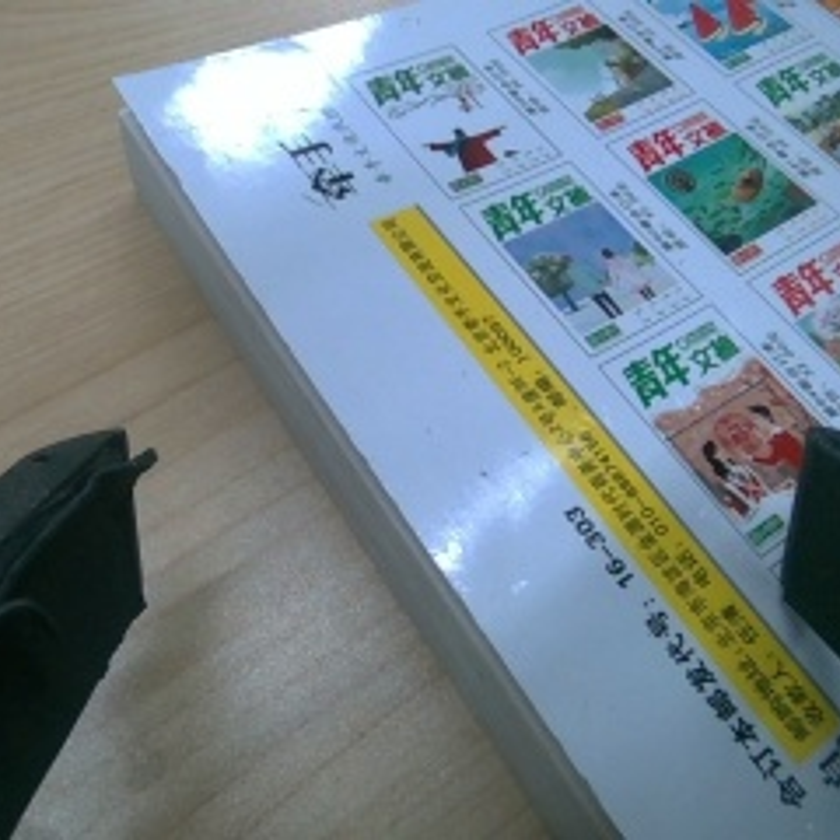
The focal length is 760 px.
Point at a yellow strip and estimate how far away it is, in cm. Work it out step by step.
Position in the image: (582, 474)
Opposite edges: (396, 211), (821, 745)
Span in the image = √((821 − 396)² + (745 − 211)²) = 682 px
True span ≈ 9.4 cm
Distance from the camera = focal length × true span ÷ span in the image = 760 × 9.4 ÷ 682 = 10.5 cm
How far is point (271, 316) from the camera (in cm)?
11.1
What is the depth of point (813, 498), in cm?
8.2
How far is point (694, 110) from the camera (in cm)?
14.2
